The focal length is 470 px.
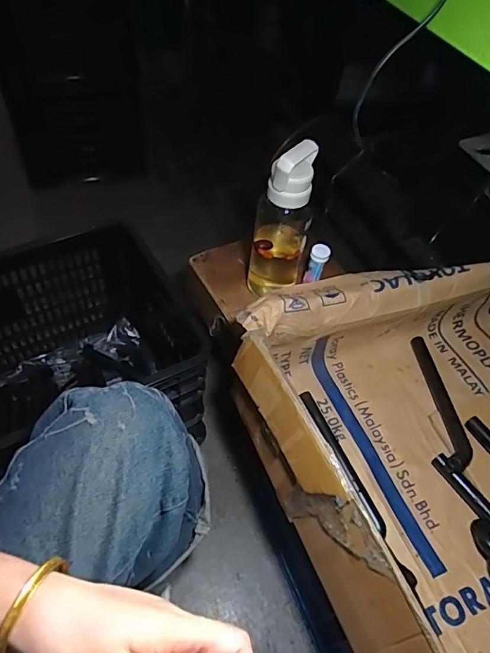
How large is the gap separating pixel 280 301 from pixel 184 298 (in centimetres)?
37.0

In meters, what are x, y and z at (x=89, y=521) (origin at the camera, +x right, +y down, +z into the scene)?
(-0.146, 0.183, 0.442)

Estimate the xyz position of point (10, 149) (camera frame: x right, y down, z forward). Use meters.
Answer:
(-0.646, -0.489, 1.298)

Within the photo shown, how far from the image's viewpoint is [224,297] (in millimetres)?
873

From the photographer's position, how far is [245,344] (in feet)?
2.133

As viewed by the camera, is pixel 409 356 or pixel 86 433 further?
pixel 409 356

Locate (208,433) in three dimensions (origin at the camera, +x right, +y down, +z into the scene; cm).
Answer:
(-7.4, 21.4, 93.8)

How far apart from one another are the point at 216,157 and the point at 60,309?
97.7 cm

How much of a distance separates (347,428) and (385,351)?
0.165 m

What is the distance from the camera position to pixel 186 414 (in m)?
0.853

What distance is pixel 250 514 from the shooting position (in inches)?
33.69

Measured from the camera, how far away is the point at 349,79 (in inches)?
52.69

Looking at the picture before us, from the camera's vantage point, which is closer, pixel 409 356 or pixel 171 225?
pixel 409 356

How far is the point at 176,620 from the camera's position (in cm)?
26.6

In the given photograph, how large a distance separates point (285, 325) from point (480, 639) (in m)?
0.460

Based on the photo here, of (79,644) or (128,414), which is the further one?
(128,414)

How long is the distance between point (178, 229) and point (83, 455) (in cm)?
149.1

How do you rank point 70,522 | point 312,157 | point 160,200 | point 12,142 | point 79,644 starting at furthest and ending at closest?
point 160,200
point 12,142
point 312,157
point 70,522
point 79,644

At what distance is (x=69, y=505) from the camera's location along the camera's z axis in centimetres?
43.5

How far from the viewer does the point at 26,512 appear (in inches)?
17.09

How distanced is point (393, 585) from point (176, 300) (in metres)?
0.684

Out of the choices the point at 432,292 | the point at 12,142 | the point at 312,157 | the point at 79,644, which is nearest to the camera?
the point at 79,644

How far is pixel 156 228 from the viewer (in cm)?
179.0
